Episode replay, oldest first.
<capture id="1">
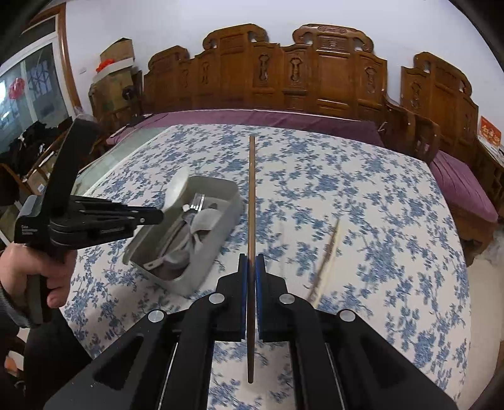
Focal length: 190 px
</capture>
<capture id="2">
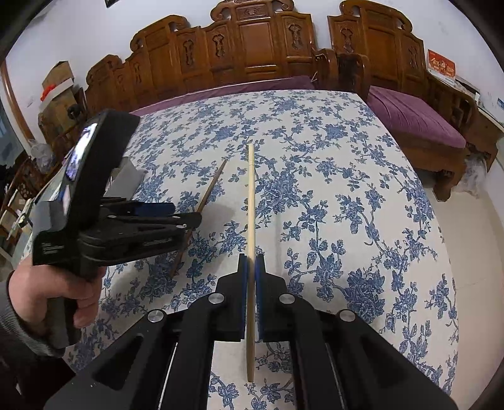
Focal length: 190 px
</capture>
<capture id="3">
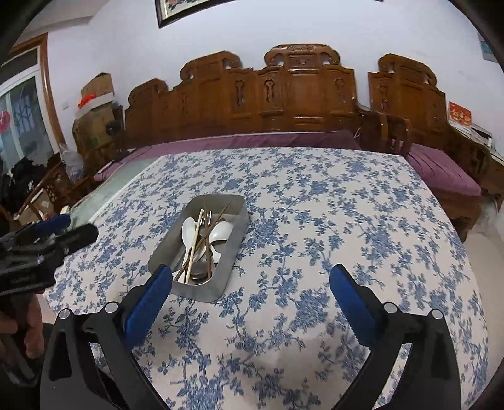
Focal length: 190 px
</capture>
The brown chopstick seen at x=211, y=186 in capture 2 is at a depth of 0.29 meters.
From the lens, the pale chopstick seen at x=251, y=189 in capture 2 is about 0.15 meters away.
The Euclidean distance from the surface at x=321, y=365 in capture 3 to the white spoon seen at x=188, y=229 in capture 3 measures 0.32 meters.
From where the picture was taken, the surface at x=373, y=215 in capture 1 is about 0.33 meters away.
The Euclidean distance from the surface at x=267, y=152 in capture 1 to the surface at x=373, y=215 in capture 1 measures 0.32 meters.
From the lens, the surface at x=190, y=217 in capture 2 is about 0.20 meters away.
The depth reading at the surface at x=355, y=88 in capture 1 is 0.87 meters.
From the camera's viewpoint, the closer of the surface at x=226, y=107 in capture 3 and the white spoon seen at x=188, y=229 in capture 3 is the white spoon seen at x=188, y=229 in capture 3.
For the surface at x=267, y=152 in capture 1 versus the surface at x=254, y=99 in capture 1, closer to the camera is the surface at x=267, y=152 in capture 1.
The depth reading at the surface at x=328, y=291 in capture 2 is 0.17 meters.
